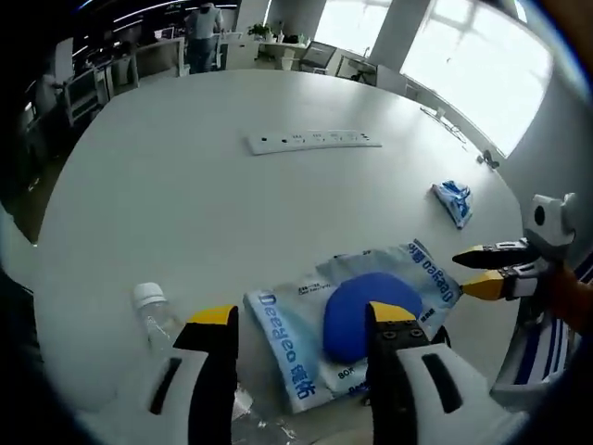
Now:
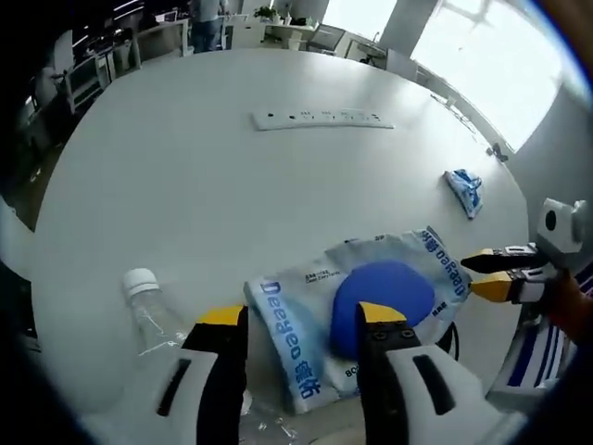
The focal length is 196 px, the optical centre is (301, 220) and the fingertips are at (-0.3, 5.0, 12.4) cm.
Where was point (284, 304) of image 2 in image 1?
[280, 313]
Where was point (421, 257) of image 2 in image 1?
[407, 268]
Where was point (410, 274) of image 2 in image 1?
[398, 284]
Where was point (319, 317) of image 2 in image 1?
[311, 325]
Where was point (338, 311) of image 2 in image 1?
[330, 319]
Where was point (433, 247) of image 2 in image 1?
[419, 258]
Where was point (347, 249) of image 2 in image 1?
[337, 264]
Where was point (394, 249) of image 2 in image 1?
[381, 262]
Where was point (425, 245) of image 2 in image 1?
[412, 256]
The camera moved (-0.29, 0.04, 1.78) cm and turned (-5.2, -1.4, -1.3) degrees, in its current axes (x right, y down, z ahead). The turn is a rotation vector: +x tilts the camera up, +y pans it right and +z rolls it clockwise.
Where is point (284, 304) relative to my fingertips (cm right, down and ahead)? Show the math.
Match in image 1: (280, 313)
Lens distortion: too large to triangulate
Depth by eye ≈ 12.7 cm
Right of the camera ≈ -1.2 cm
Down from the camera ≈ 5.8 cm
Offset = (right, down, depth) - fingertips = (-1.2, 5.8, 12.7) - (-0.3, 5.0, 12.4) = (-0.9, 0.8, 0.3) cm
If I closed now, would that point be between the fingertips? yes
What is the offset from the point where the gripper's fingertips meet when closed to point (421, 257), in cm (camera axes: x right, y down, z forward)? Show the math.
Match in image 1: (407, 268)
Lens distortion: too large to triangulate
Depth by eye ≈ 17.8 cm
Right of the camera ≈ 12.7 cm
Down from the camera ≈ 3.9 cm
Offset = (right, down, depth) - fingertips = (12.7, 3.9, 17.8) - (-0.3, 5.0, 12.4) = (13.0, -1.1, 5.4) cm
If I closed now, would that point be between the fingertips? no
